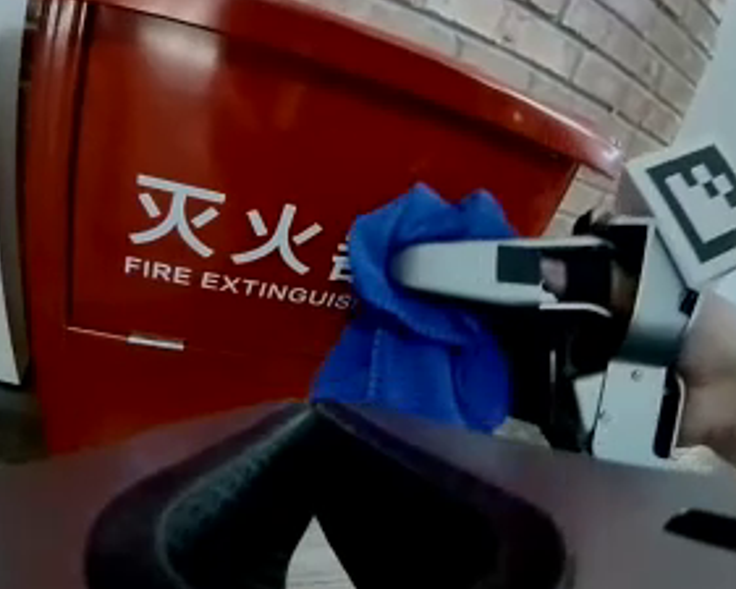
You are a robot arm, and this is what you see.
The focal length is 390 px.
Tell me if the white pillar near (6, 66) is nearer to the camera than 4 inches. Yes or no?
No.

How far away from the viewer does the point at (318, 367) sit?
About 12.0 inches.

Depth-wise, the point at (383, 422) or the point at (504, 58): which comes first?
The point at (383, 422).

